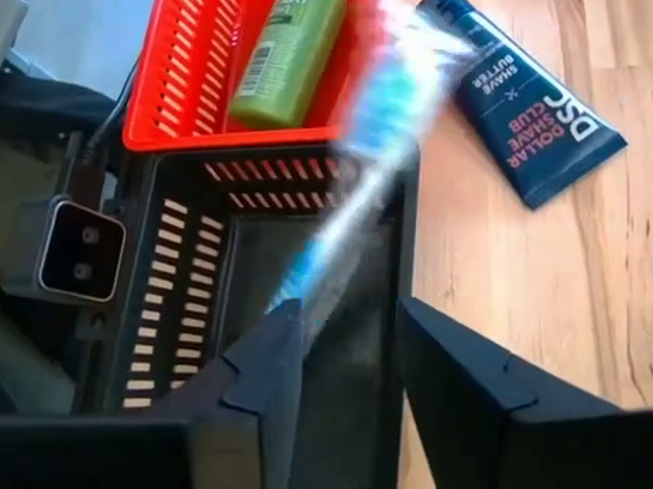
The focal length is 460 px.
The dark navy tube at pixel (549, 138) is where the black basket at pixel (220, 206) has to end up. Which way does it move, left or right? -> Right
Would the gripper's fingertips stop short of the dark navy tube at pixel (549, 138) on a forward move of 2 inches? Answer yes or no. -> Yes
